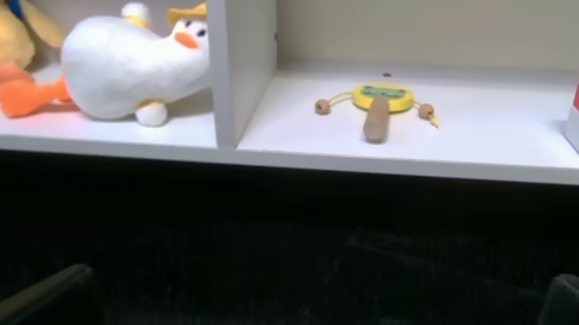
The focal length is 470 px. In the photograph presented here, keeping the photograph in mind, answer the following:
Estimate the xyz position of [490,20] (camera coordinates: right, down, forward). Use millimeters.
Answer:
(195, -137, 429)

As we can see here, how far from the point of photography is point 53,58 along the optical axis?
1.459 ft

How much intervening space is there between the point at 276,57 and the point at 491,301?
0.287m

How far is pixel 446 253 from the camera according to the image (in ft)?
1.181

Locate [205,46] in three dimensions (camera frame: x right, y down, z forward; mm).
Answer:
(-58, -82, 326)

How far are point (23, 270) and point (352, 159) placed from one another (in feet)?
0.860

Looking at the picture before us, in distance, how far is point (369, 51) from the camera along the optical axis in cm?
46.6

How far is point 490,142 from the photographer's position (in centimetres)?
33.1

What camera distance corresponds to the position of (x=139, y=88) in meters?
0.336

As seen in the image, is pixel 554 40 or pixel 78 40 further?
pixel 554 40

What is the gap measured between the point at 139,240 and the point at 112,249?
2.1 cm

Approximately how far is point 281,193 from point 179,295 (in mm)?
136

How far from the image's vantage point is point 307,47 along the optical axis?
47.4cm

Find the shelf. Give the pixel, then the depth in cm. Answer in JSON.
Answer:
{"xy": [243, 3], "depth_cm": 33.0}

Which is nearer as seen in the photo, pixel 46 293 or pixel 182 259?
pixel 46 293

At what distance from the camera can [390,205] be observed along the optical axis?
41.3 centimetres

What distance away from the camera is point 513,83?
428 mm

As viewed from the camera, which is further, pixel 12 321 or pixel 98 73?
pixel 98 73
